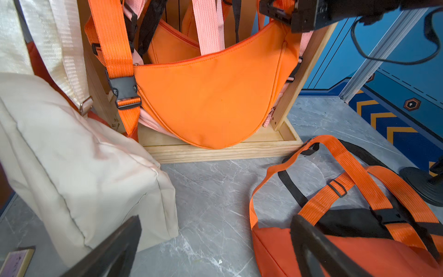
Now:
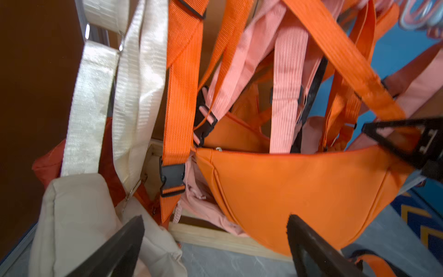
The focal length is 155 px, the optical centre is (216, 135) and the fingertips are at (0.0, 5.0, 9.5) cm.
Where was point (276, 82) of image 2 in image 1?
out of view
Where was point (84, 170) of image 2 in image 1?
[16, 71]
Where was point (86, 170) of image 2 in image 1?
[18, 71]
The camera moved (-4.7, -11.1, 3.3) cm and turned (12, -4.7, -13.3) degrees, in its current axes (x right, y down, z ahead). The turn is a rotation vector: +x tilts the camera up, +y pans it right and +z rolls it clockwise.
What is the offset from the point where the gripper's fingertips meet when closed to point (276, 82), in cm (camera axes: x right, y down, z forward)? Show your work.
Match in image 1: out of view, so can't triangulate
Estimated depth ≈ 22.4 cm
Right of the camera ≈ 8.6 cm
Down from the camera ≈ -7.2 cm
Offset = (right, down, depth) - fingertips = (8.6, -7.2, 22.4) - (0.0, 5.0, 9.5) = (8.6, -12.2, 12.9) cm
Is that point where the fingertips would close? no
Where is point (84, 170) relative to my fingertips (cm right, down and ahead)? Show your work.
Match in image 1: (16, 71)
Lens distortion: small
Without the rotation = (16, 71) rotated by (-12, 4.7, 13.3) degrees = (73, 75)
Shift in y = 75 - 170 = -95 px
Pixels from centre = 75 - 135 = -60 px
Depth = (focal length · move down - pixels from centre · move ahead) / shift = (155 · (-11.1) - (-60) · 3.3) / (-95) = (-1720.5 - (-198)) / (-95) = -1522.5 / (-95) = 16.0 cm
Right of the camera ≈ -13.7 cm
Down from the camera ≈ 3.4 cm
Offset = (right, down, depth) - fingertips = (-13.7, 3.4, 16.0) - (0.0, 5.0, 9.5) = (-13.7, -1.6, 6.5) cm
Is that point where the fingertips would close? no
